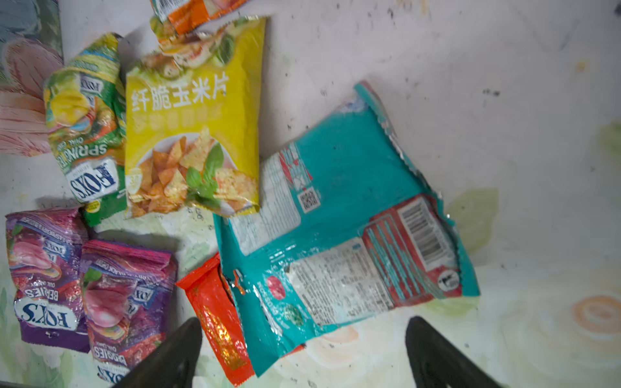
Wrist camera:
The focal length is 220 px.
[INFO] the red packet @ (x=219, y=311) horizontal side vs hand: left
[INFO] distance camera to the red packet @ (x=219, y=311): 18.7 centimetres
